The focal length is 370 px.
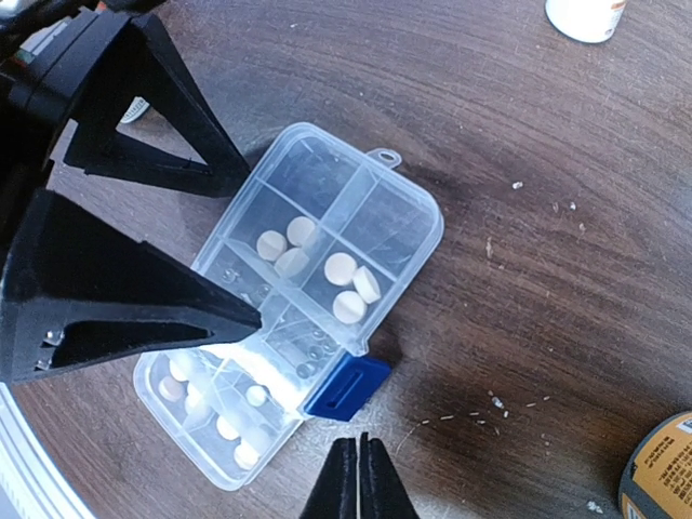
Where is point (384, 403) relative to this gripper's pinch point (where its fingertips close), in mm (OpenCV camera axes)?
(10, -3, 29)

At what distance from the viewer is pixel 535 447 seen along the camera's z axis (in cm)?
10.4

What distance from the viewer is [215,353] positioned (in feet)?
0.442

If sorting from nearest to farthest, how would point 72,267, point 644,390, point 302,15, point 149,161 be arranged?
1. point 72,267
2. point 644,390
3. point 149,161
4. point 302,15

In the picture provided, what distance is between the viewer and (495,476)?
10.6 centimetres

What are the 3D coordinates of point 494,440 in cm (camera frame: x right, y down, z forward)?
(4.9, 6.3, 10.8)

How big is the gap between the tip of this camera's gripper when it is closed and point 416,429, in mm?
33

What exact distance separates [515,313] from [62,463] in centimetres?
28.6

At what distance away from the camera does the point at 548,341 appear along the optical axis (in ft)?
0.356

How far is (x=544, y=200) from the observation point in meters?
0.115

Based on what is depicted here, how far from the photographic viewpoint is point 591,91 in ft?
0.373

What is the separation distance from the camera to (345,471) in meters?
0.073

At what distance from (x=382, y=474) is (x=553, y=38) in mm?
168

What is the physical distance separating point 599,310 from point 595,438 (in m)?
0.046

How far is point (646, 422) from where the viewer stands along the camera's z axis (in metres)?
0.093

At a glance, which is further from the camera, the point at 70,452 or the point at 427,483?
the point at 70,452

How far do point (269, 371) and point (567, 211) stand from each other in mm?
121

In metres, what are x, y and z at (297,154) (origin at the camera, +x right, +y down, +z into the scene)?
(-0.020, -0.038, 0.133)

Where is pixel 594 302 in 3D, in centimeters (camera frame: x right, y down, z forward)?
(8.3, 1.5, 10.6)

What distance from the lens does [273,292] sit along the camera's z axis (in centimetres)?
13.2

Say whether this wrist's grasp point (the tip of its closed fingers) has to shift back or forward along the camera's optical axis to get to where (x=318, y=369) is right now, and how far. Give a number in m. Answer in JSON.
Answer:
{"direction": "forward", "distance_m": 0.031}

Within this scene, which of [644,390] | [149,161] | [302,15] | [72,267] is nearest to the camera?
[72,267]

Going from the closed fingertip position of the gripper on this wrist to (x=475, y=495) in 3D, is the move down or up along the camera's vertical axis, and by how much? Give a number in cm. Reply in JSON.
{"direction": "down", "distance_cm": 3.1}

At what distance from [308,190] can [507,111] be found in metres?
0.081

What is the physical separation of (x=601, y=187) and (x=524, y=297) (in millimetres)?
50

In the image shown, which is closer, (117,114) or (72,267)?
(72,267)
